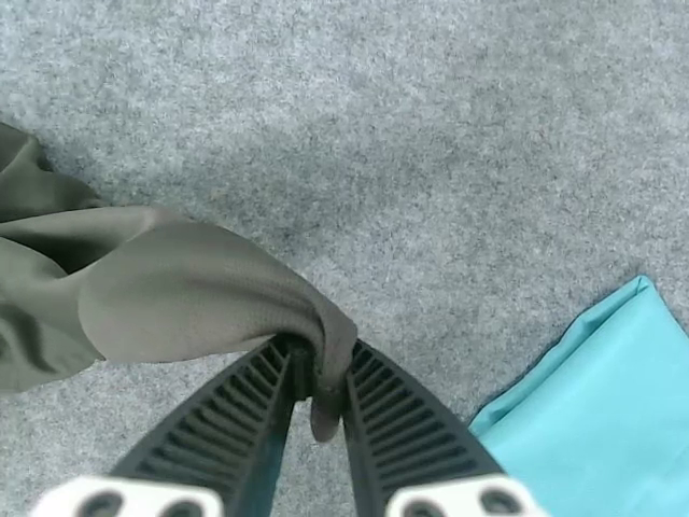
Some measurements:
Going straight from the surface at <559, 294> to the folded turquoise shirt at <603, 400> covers 6.5 cm.
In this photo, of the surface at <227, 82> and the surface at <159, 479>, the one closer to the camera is the surface at <159, 479>.
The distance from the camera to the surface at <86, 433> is 26.0 cm.
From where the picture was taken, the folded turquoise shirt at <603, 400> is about 28.3 cm away.
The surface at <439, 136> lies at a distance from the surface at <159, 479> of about 24.4 cm.
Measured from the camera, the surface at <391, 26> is 27.5 cm away.
